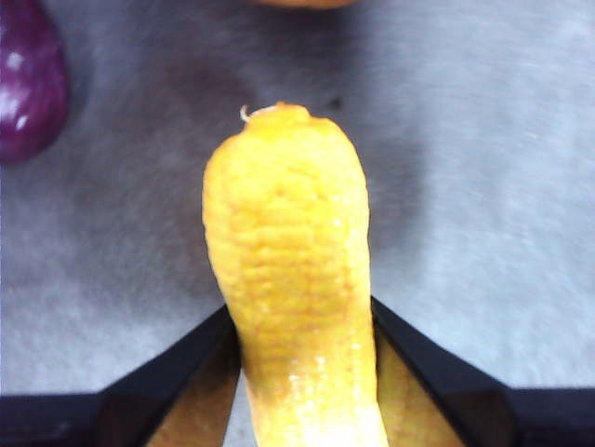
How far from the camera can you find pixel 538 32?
6.29 inches

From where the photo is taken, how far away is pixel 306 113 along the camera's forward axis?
102 millimetres

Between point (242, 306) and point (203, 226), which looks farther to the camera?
point (203, 226)

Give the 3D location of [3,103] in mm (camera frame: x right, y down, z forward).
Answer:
(-66, -26, 92)

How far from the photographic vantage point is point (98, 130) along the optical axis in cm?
12.7

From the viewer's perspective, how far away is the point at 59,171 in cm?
12.5

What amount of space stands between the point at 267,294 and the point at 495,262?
0.109 m

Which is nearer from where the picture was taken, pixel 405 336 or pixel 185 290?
pixel 405 336

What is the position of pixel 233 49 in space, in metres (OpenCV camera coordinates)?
(-0.022, -0.055, 0.133)

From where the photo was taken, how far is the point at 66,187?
126 mm

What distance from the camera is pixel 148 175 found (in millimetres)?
132

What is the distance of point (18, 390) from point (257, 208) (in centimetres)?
5.8

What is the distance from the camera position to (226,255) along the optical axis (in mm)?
98

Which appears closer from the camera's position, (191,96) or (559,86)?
(191,96)

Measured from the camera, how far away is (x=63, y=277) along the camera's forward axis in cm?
12.9

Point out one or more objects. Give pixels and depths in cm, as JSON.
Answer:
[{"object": "corn cob", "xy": [287, 251], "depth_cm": 9.5}, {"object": "purple round vegetable", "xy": [28, 78], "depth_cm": 9.3}]

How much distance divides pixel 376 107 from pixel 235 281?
8.4cm

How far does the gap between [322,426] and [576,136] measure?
0.491ft
